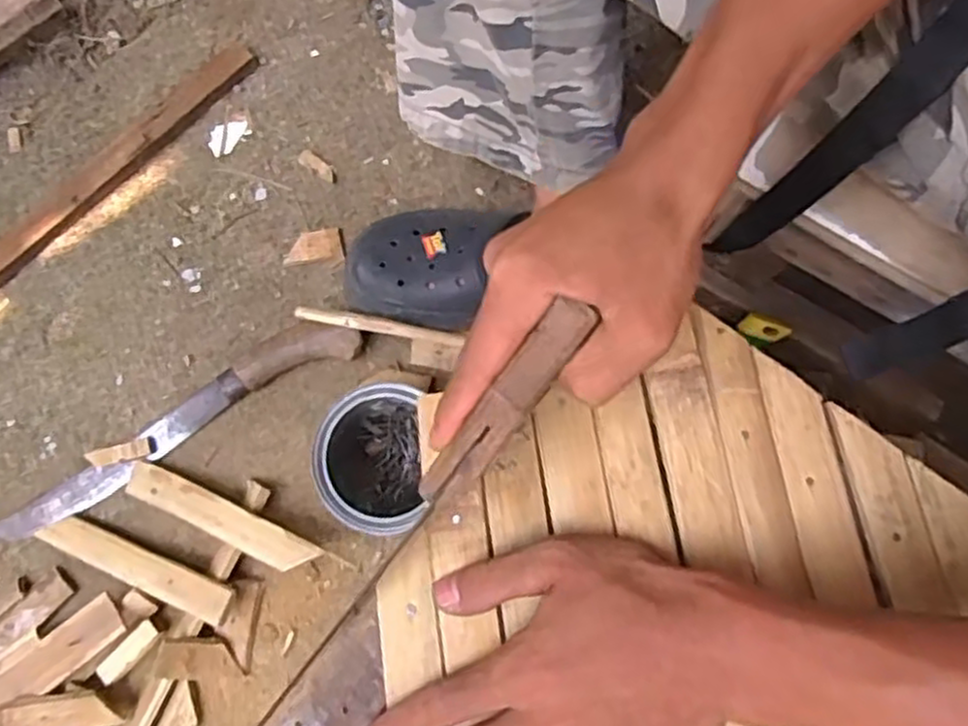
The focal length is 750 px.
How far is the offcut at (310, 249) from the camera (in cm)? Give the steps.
Edges: (284, 257), (344, 249)
Actual size ≈ 5.9 cm
Size in pixels = √((344 − 284)² + (257 − 249)²) = 61 px
Depth = focal length × actual size ÷ size in pixels = 750 × 5.9 ÷ 61 = 72.5 cm
